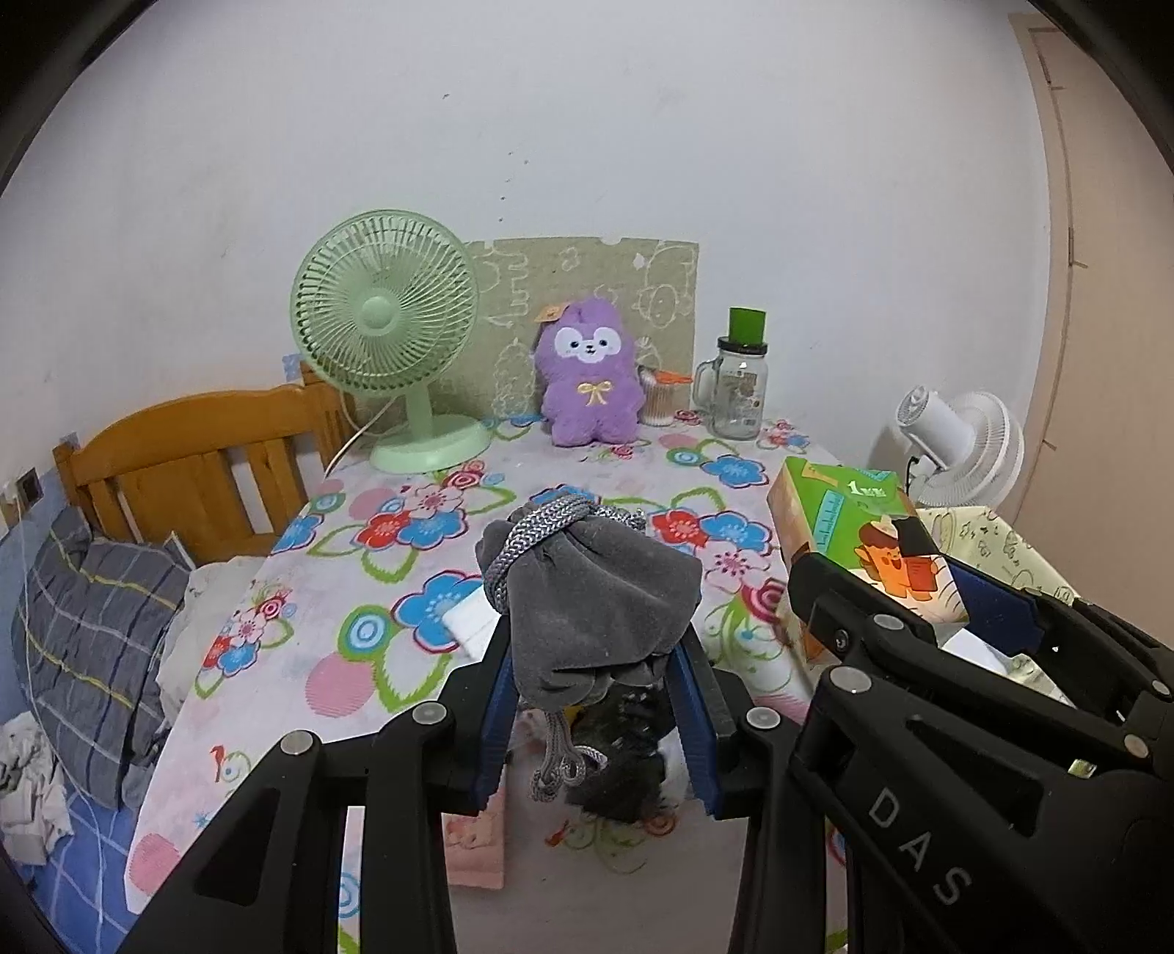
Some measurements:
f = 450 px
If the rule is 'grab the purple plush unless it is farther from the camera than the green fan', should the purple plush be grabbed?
no
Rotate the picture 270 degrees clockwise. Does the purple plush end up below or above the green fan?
above
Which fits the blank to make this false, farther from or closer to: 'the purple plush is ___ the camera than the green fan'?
closer to
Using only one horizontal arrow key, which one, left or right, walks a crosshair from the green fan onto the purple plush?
right
